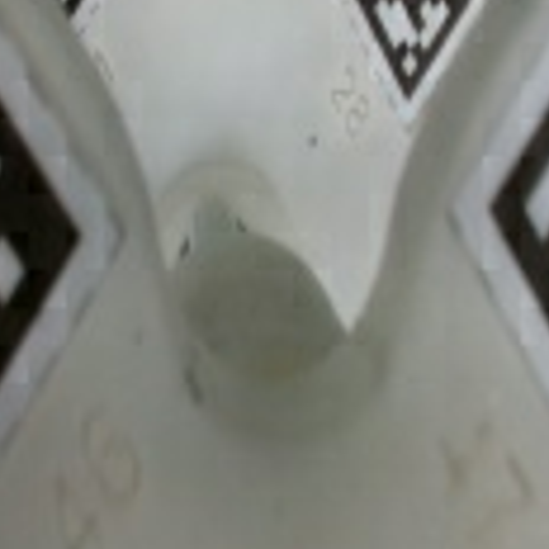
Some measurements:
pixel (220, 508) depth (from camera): 70 mm
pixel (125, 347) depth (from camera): 66 mm
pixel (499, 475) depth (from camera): 71 mm
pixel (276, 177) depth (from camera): 180 mm
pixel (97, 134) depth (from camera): 64 mm
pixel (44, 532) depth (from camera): 69 mm
